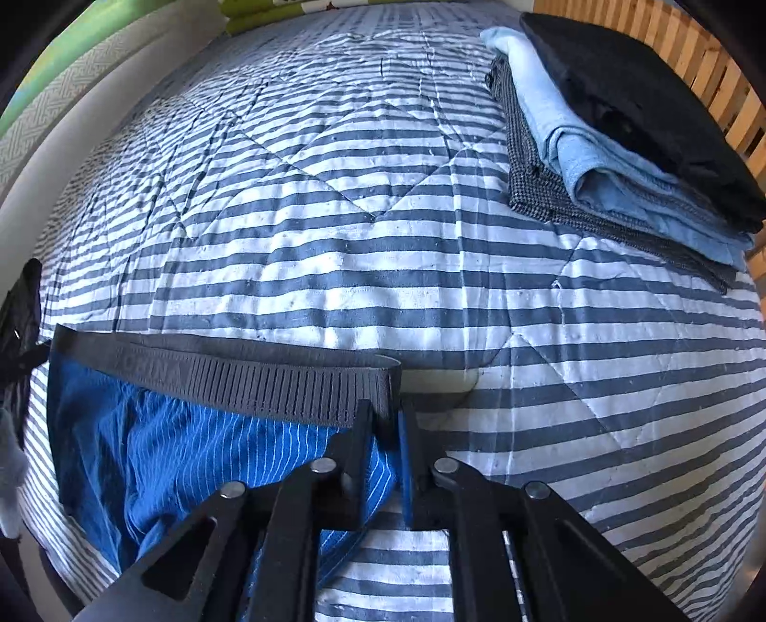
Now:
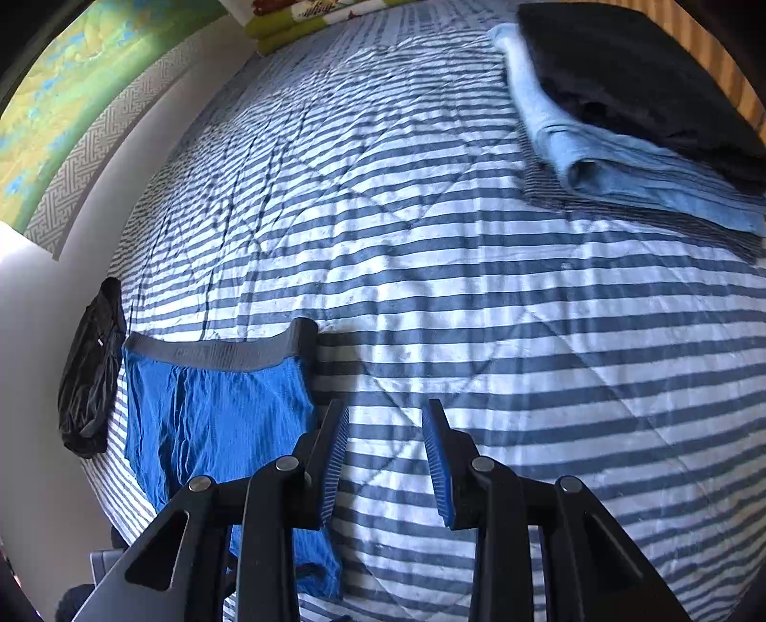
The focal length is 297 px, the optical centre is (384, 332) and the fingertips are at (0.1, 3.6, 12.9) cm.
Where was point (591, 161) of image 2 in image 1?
[604, 172]
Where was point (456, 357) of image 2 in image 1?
[427, 386]
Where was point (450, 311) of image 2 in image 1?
[421, 329]
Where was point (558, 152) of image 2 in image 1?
[571, 156]
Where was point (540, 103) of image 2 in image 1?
[553, 101]
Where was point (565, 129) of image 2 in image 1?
[580, 134]
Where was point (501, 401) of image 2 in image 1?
[483, 439]
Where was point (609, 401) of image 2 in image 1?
[599, 435]
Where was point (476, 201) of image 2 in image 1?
[455, 198]
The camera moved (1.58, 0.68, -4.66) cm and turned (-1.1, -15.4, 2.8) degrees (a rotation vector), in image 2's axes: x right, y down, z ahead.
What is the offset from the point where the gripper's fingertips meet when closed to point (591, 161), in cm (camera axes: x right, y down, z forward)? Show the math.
In image 1: (604, 172)
Lens distortion: too large to triangulate
Depth ≈ 11.5 cm
Right of the camera ≈ 11.6 cm
Down from the camera ≈ -9.6 cm
From the fingertips = (right, down, depth) - fingertips = (11.6, -9.6, 11.5) - (0.1, 3.6, 12.9) = (11.5, -13.2, -1.4) cm
Between the fingers? no
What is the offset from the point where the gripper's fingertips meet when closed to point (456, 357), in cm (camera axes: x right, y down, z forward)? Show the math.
In image 1: (427, 386)
Lens distortion: small
Corrected for the turn = (427, 386) rotated by (1.1, 15.4, -2.8) degrees = (516, 380)
Parallax in x = 516 - 456 = 60 px
Pixels from centre = 516 - 384 = 132 px
Depth = (focal length × move right - pixels from centre × move ahead) / parallax = (297 × 1.58 - 132 × (-4.66)) / 60 = (469.26 - (-615.12)) / 60 = 1084.38 / 60 = 18.1 cm
Right of the camera ≈ 4.5 cm
Down from the camera ≈ 1.6 cm
From the fingertips = (right, down, depth) - fingertips = (4.5, 1.6, 18.1) - (0.1, 3.6, 12.9) = (4.4, -2.0, 5.2) cm
Between the fingers? no
